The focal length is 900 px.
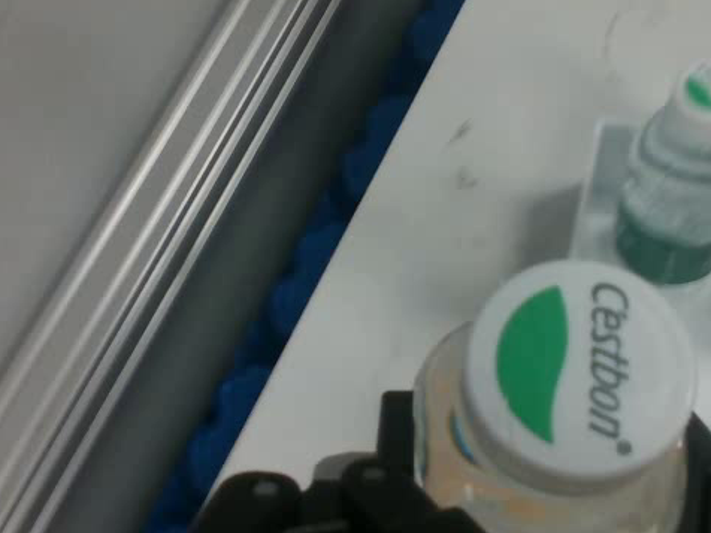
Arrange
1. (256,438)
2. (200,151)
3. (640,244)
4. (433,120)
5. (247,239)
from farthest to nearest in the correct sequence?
(247,239)
(200,151)
(433,120)
(256,438)
(640,244)

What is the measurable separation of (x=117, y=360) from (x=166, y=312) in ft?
0.175

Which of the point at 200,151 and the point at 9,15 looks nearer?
the point at 9,15

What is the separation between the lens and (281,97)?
740mm

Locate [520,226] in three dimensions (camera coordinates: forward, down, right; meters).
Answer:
(0.568, -0.026, 0.104)

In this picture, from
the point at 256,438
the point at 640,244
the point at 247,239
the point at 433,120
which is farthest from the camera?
the point at 247,239

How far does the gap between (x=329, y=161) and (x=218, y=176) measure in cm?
18.9

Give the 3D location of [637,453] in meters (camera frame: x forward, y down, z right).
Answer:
(0.129, 0.027, 0.040)

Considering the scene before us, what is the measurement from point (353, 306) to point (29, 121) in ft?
0.816

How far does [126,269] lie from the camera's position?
670 mm

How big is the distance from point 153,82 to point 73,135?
8.5cm

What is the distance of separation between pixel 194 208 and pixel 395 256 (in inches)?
7.45

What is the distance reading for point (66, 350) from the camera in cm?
65.0

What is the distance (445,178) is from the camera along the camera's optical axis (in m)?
0.593

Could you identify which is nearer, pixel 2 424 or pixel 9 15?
pixel 9 15

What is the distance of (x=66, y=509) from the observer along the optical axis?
2.237 feet

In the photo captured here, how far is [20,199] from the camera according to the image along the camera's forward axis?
62.3 cm

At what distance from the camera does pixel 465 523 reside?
0.112 metres

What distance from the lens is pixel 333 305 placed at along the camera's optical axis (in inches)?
22.62

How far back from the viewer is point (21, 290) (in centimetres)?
65.0

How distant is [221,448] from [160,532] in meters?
0.084

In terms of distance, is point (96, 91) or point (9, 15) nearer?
point (9, 15)

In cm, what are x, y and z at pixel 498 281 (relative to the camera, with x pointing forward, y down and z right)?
(55.6, 0.9, 8.8)
